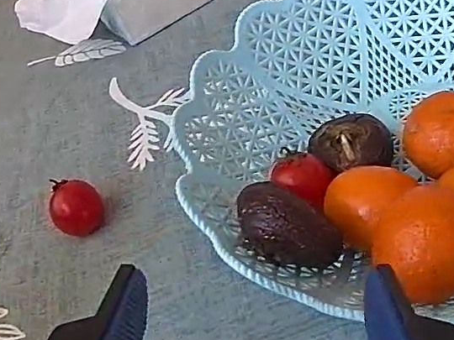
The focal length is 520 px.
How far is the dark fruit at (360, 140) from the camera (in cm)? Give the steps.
True span ≈ 3.8 cm
Edge pixels: (307, 149), (392, 136)
Span in pixels = √((392 − 307)² + (149 − 136)²) = 86 px
Depth = focal length × true span ÷ span in pixels = 520 × 3.8 ÷ 86 = 23.0 cm
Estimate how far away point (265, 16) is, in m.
0.269
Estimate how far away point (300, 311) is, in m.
0.197
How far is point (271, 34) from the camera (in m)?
0.271
